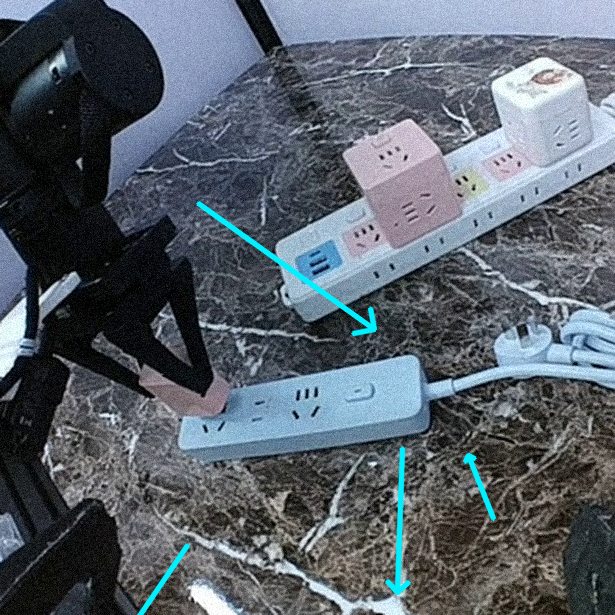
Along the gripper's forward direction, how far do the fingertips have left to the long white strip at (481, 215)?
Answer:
12 inches
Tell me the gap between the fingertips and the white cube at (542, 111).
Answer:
13 inches
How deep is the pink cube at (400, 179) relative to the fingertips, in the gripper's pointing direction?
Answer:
11 inches
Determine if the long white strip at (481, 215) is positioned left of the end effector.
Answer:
Nope
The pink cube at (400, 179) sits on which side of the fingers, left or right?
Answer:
Right
